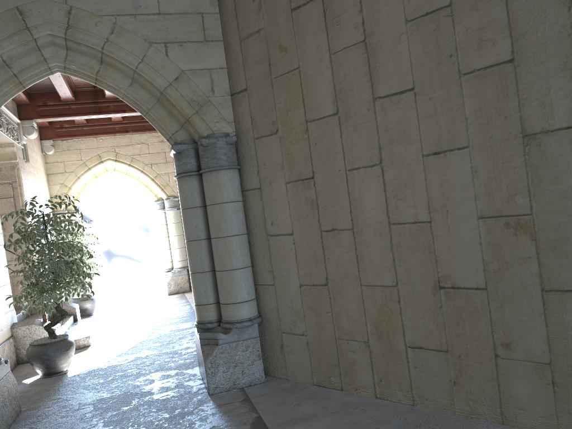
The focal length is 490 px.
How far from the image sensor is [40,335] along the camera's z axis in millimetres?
5096

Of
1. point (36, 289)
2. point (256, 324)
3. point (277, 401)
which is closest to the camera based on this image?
point (277, 401)

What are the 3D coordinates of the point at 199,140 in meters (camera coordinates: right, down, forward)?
(-0.60, -0.67, 3.42)

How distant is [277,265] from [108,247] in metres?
7.95

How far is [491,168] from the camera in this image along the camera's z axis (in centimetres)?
229

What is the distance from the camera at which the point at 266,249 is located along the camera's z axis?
3.46m

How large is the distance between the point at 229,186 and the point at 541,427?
2279 millimetres

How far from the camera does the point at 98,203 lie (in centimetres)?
1039

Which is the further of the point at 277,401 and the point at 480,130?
the point at 277,401

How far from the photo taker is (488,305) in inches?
93.8

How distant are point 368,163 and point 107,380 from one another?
9.20ft

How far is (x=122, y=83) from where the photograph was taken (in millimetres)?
3380

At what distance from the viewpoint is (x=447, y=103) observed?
2399 millimetres

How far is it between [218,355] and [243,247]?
761 mm

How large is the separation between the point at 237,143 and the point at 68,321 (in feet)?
13.1

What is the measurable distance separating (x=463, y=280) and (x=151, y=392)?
2.37 metres

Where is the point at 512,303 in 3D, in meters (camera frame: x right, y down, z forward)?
(1.05, 0.30, 2.30)

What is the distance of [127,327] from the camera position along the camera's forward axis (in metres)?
6.31

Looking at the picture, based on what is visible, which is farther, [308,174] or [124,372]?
[124,372]

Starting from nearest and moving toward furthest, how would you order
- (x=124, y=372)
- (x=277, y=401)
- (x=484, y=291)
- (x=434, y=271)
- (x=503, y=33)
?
(x=503, y=33)
(x=484, y=291)
(x=434, y=271)
(x=277, y=401)
(x=124, y=372)

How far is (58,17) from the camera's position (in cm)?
312

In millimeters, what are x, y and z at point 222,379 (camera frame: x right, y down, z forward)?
(-434, 969, 3391)

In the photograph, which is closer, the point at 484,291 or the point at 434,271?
the point at 484,291
